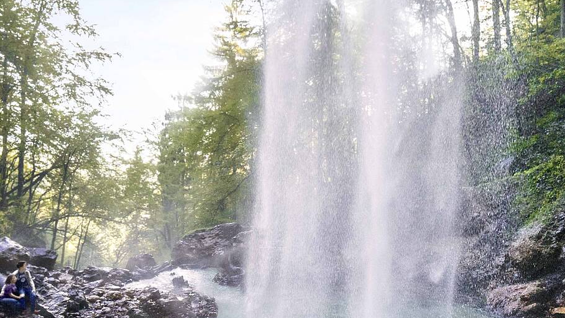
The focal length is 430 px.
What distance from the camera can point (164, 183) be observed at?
122ft

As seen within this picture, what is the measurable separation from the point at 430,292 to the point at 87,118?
855 inches

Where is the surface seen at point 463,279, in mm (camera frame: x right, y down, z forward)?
(6417, 4173, 14661)

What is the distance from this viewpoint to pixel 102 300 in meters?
14.4

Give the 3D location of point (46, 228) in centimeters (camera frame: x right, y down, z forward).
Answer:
(-1462, 436, 2886)

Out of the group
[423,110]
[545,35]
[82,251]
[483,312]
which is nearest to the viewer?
[483,312]

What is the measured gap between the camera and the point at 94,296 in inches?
593

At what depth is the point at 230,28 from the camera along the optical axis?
1051 inches

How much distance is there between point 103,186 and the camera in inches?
1250

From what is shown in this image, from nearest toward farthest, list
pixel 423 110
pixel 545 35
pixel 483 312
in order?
pixel 483 312, pixel 545 35, pixel 423 110

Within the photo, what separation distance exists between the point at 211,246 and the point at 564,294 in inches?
720

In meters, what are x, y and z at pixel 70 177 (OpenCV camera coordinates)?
(-14.09, 1.18, 30.83)

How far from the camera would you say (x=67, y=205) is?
32130mm

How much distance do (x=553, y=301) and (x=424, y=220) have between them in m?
7.48

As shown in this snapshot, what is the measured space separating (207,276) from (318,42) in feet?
44.2

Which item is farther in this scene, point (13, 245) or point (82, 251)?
point (82, 251)

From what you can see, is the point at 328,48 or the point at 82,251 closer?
the point at 328,48

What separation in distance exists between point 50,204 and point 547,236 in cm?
3216

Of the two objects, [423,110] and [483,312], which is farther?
[423,110]

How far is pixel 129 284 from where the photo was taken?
63.3 ft

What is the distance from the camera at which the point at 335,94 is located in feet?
74.6

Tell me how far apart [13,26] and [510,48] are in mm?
24298

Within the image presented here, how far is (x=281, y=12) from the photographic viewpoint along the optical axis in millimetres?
24114
